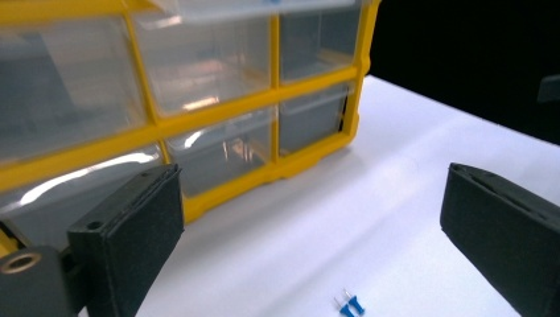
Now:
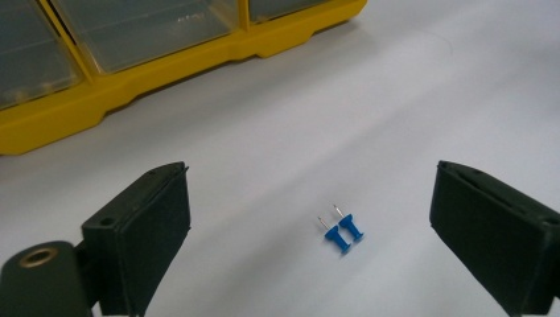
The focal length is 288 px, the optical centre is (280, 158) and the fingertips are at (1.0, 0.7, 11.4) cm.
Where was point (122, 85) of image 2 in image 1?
[199, 206]
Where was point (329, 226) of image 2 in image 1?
[341, 304]
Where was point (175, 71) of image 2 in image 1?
[229, 194]
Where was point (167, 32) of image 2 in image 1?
[225, 168]
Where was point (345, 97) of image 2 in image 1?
[346, 207]
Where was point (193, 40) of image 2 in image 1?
[241, 172]
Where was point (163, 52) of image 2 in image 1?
[222, 182]
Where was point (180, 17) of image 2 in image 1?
[232, 158]
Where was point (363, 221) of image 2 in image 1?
[365, 300]
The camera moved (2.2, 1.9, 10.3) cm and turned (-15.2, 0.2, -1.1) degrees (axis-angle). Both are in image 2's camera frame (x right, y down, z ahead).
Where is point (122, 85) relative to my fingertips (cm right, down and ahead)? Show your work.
In image 1: (199, 206)
Lens distortion: small
Corrected for the turn = (199, 206) rotated by (15.2, -0.2, 1.1) degrees = (198, 128)
Shift in x = 198 − 122 = 76 px
Pixels from centre = 198 − 280 = -82 px
Depth = (focal length × move right − pixels from centre × move ahead) ÷ shift = (288 × 2.2 − (-82) × 10.3) ÷ 76 = (633.6 − (-844.6)) ÷ 76 = 1478.2 ÷ 76 = 19.4 cm
Right of the camera = (x − centre x) × depth ÷ focal length = (122 − 280) × 19.4 ÷ 288 = -10.6 cm
Down from the camera = (y − centre y) × depth ÷ focal length = (85 − 158) × 19.4 ÷ 288 = -4.9 cm
From the fingertips = (right, down, depth) − fingertips = (-10.6, -4.9, 19.4) − (1.0, 0.7, 11.4) = (-11.6, -5.6, 8.0) cm
Between the fingers? no
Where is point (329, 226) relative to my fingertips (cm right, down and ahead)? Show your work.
In image 1: (341, 304)
Lens distortion: small
Corrected for the turn = (341, 304) rotated by (15.2, -0.2, 1.1) degrees = (333, 218)
Shift in y = 218 − 226 = -8 px, too small to triangulate
Depth ≈ 16.0 cm
Right of the camera = (x − centre x) × depth ÷ focal length = (329 − 280) × 16.0 ÷ 288 = 2.7 cm
Down from the camera = (y − centre y) × depth ÷ focal length = (226 − 158) × 16.0 ÷ 288 = 3.8 cm
From the fingertips = (right, down, depth) − fingertips = (2.7, 3.8, 16.0) − (1.0, 0.7, 11.4) = (1.7, 3.1, 4.6) cm
Between the fingers? no
